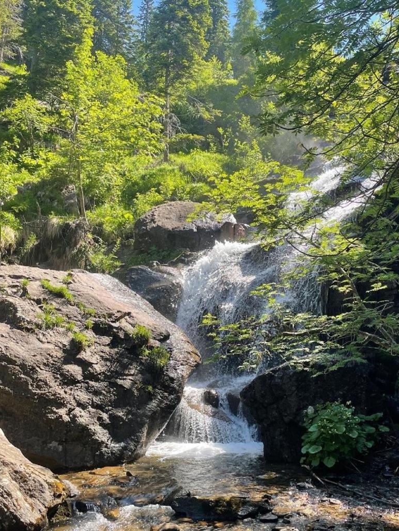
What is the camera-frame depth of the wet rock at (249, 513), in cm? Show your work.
Edges: (237, 513), (258, 512)
Physical span across the view ≈ 23.7 cm
Apparent span = sqrt((258 - 237)^2 + (513 - 512)^2) = 21 px
Focal length ≈ 450 px
Depth = focal length * physical span / apparent span = 450 * 23.7 / 21 = 507.9 cm
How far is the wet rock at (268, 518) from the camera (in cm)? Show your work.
Edges: (258, 518), (278, 517)
Physical span across the view ≈ 22.2 cm
Apparent span = sqrt((278 - 258)^2 + (518 - 517)^2) = 20 px
Depth = focal length * physical span / apparent span = 450 * 22.2 / 20 = 499.5 cm
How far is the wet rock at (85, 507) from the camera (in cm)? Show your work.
Edges: (73, 505), (100, 509)
Physical span across the view ≈ 31.7 cm
Apparent span = sqrt((100 - 73)^2 + (509 - 505)^2) = 27 px
Depth = focal length * physical span / apparent span = 450 * 31.7 / 27 = 528.3 cm
